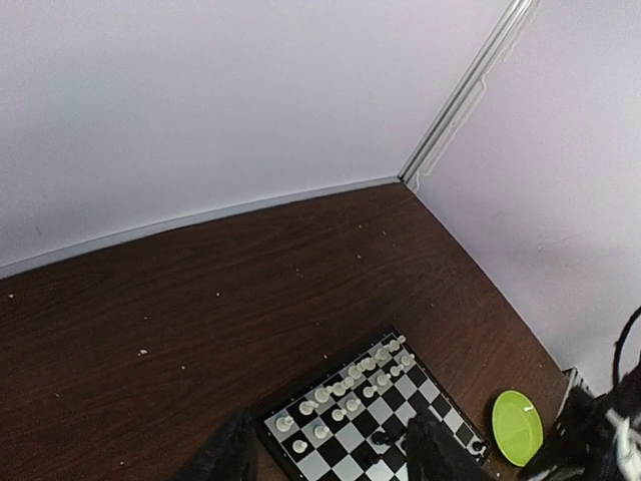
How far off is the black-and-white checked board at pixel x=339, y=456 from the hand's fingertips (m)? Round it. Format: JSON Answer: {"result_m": 0.34}
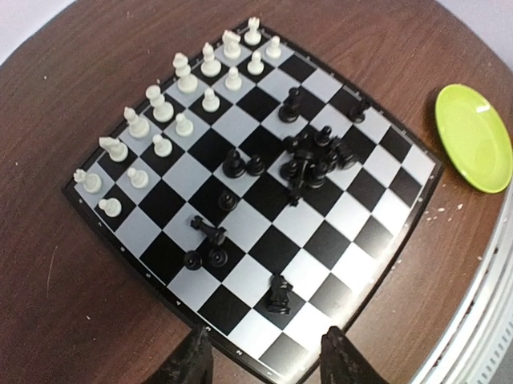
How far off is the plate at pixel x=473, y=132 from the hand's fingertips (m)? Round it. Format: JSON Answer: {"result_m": 0.36}
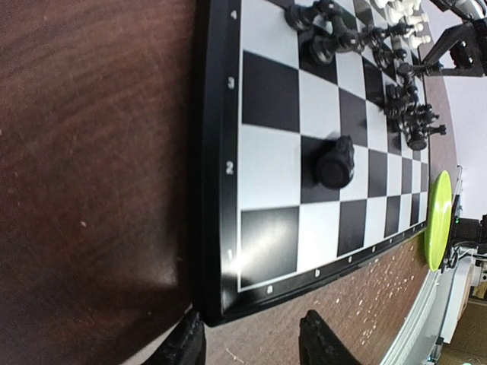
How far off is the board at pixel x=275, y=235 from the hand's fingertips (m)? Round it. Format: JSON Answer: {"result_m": 0.04}
